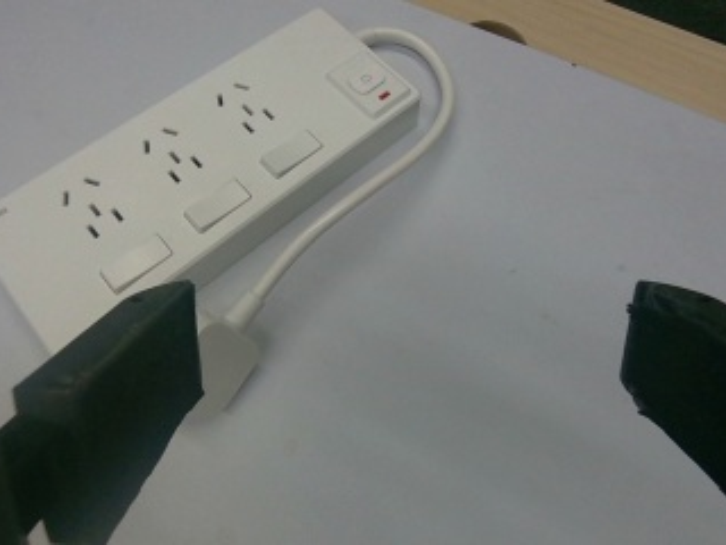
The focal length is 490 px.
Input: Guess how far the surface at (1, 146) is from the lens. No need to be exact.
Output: About 0.27m
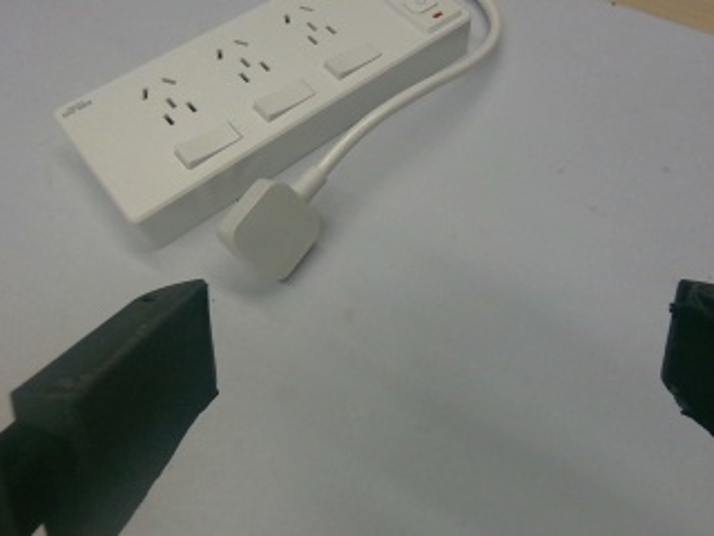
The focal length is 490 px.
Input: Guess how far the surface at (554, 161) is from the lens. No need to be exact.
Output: About 0.25m
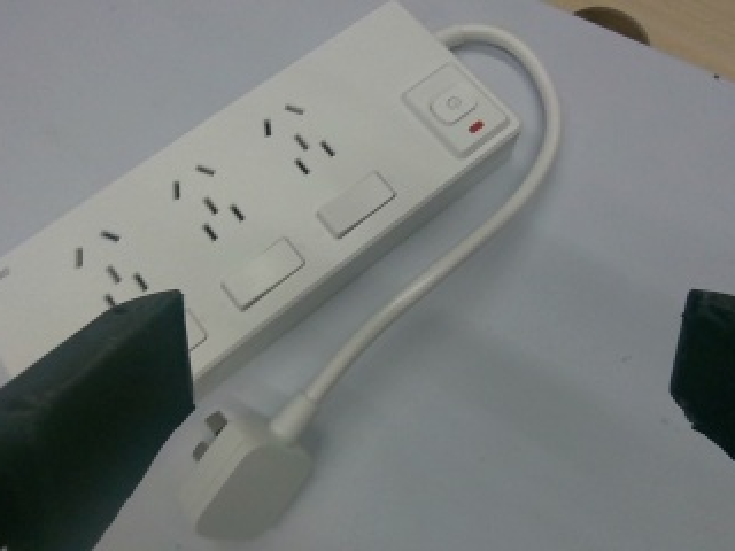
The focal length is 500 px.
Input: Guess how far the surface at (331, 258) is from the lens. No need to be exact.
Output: About 0.19m
